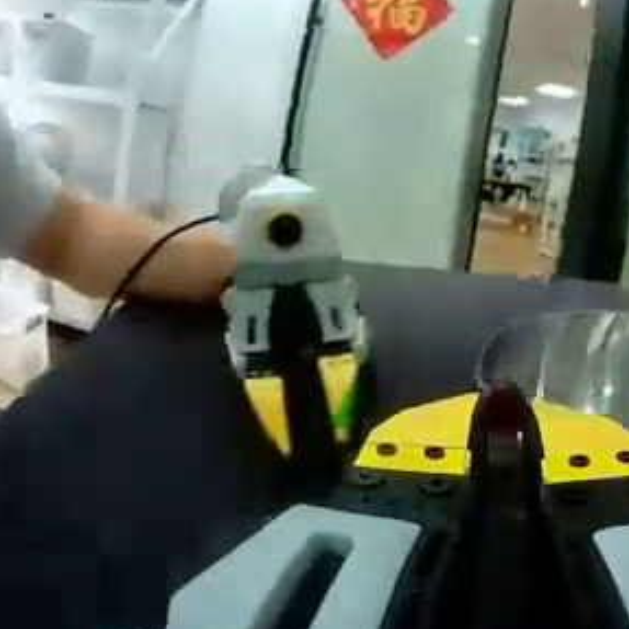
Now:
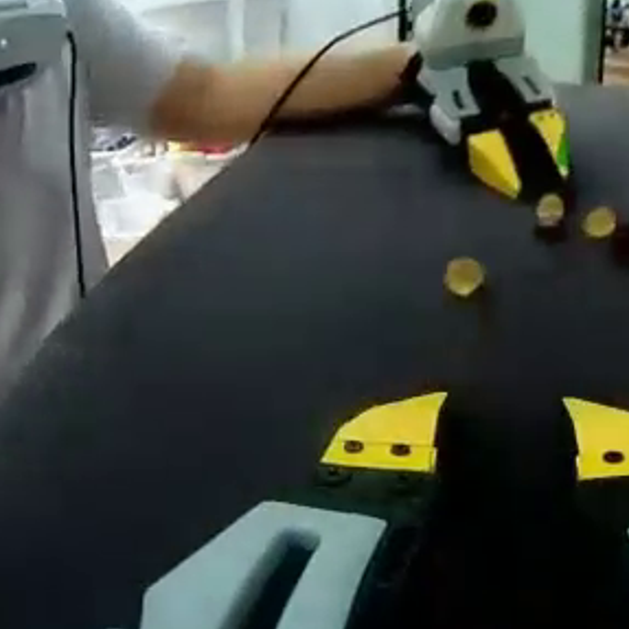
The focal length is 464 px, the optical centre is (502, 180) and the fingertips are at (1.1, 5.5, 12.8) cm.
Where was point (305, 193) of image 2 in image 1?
[142, 397]
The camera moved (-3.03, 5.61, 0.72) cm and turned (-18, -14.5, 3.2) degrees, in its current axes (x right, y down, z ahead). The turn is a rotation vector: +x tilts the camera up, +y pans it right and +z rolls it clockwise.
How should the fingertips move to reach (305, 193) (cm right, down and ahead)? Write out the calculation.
Match in image 1: (142, 397)
Lens distortion: too large to triangulate
Estimated depth ≈ 26.2 cm
Right of the camera ≈ -11.9 cm
Down from the camera ≈ 0.8 cm
Offset = (right, down, depth) - fingertips = (-11.9, 0.8, 26.2) - (1.1, 5.5, 12.8) = (-13.0, -4.7, 13.4) cm
If I closed now, would that point be between the fingertips? no
